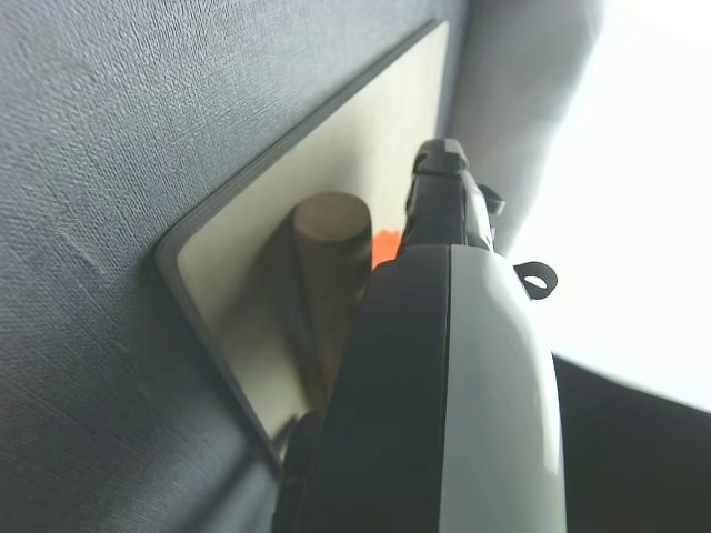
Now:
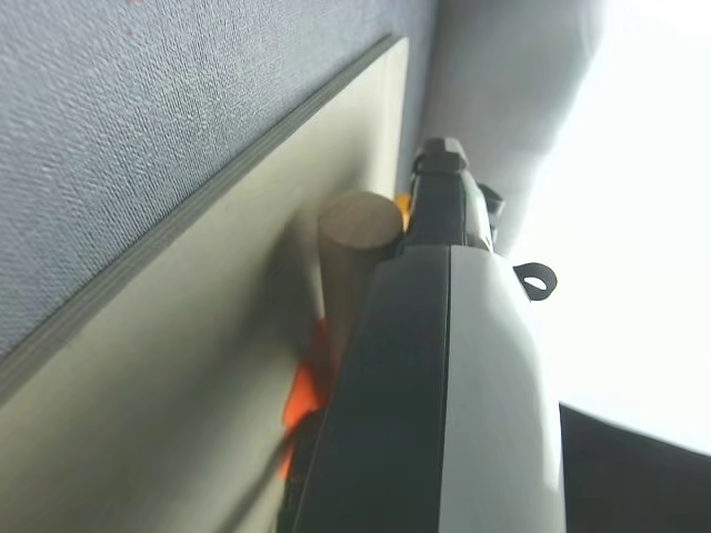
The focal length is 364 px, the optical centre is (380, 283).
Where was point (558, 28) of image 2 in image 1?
[564, 19]
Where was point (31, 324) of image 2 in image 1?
[277, 135]
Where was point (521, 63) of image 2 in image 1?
[534, 48]
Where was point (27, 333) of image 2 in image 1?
[275, 138]
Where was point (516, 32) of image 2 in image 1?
[530, 23]
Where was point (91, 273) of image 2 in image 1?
[296, 120]
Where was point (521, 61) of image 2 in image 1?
[534, 46]
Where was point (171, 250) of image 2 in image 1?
[325, 121]
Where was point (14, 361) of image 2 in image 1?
[269, 150]
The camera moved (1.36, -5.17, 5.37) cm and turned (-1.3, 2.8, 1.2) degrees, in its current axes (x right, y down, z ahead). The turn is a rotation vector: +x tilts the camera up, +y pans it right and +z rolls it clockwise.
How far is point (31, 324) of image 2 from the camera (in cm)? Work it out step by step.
In image 1: (277, 135)
Lens distortion: small
Without the rotation = (277, 135) rotated by (1.3, -2.8, -1.2) degrees = (253, 125)
Parallax in x = 253 − 31 = 222 px
Pixels from centre = 253 − 380 = -127 px
Depth = (focal length × move right − pixels from centre × move ahead) / parallax = (364 × 1.36 − (-127) × 5.37) / 222 = (495.04 − (-681.99)) / 222 = 1177.03 / 222 = 5.3 cm
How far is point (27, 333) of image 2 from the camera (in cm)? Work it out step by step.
In image 1: (275, 138)
Lens distortion: small
Without the rotation = (275, 138) rotated by (1.3, -2.8, -1.2) degrees = (251, 128)
Parallax in x = 251 − 27 = 224 px
Pixels from centre = 251 − 380 = -129 px
Depth = (focal length × move right − pixels from centre × move ahead) / parallax = (364 × 1.36 − (-129) × 5.37) / 224 = (495.04 − (-692.73)) / 224 = 1187.77 / 224 = 5.3 cm
